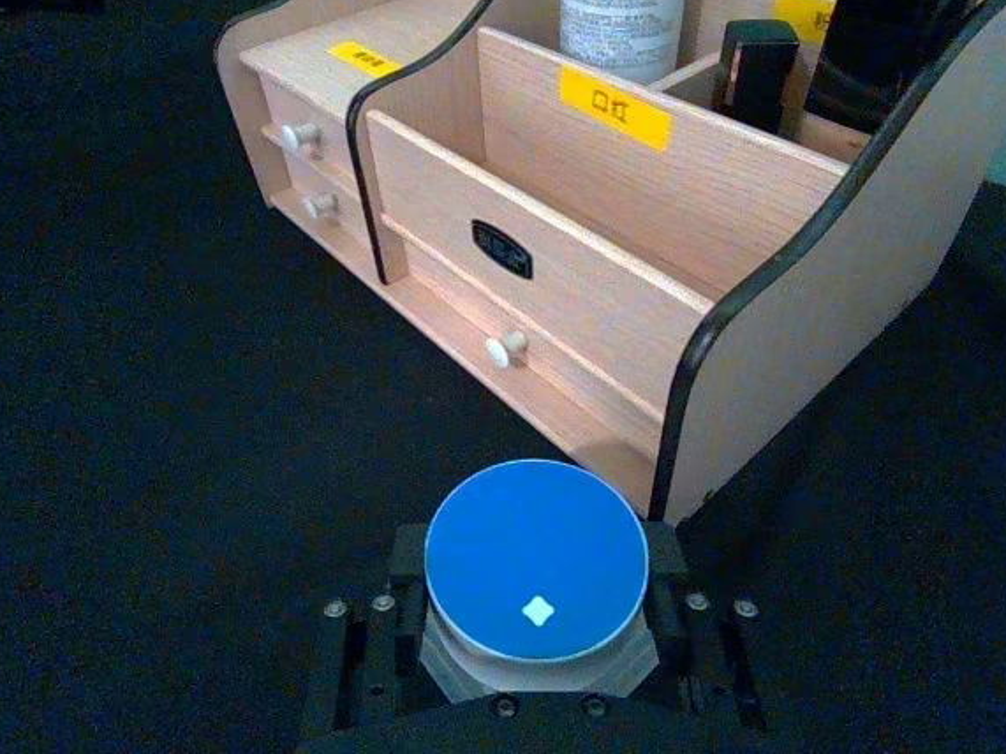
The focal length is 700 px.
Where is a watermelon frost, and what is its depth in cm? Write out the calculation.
Location: (538, 566)
Edges: (427, 584), (649, 574)
Size in the image = sqrt((649 - 427)**2 + (584 - 574)**2) = 222 px
True size ~ 4.3 cm
Depth = focal length * true size / size in the image = 700 * 4.3 / 222 = 13.6 cm
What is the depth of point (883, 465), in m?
0.239
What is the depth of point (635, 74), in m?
0.250
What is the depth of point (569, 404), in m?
0.259
